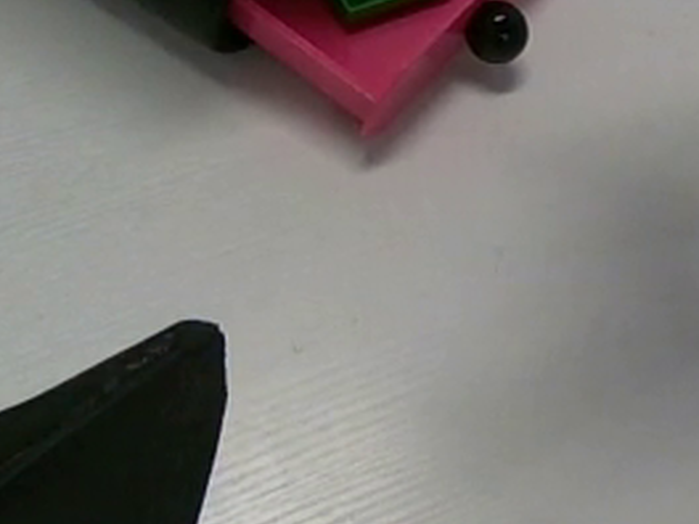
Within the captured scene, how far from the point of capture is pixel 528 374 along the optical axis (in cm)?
42.8

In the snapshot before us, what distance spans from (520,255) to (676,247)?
0.077 m

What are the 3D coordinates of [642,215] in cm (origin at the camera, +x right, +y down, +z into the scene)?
(13.8, -2.2, 47.7)

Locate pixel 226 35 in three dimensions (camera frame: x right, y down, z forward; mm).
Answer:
(-53, -101, 474)

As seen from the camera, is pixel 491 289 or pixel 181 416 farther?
pixel 491 289

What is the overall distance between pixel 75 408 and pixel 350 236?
0.342 m

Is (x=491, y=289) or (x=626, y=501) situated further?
(x=491, y=289)

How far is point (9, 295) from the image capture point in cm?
42.3

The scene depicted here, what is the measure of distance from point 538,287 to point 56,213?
0.662ft

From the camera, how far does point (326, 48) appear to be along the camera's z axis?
1.613ft

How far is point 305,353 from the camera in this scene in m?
0.423

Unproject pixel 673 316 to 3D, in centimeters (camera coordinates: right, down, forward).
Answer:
(14.5, 2.5, 45.0)

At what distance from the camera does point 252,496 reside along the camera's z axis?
15.41 inches

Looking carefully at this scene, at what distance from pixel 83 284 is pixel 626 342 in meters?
0.224

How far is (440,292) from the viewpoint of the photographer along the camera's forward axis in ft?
1.458

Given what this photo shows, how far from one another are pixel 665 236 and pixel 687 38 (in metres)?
0.136

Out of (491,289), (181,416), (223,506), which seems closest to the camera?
(181,416)

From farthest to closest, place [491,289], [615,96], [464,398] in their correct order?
[615,96]
[491,289]
[464,398]

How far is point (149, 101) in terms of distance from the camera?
47.9cm

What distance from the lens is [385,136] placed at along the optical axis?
48.3 cm

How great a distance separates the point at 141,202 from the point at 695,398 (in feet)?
0.812

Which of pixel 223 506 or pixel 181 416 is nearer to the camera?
pixel 181 416

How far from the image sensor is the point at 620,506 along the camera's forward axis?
1.319ft
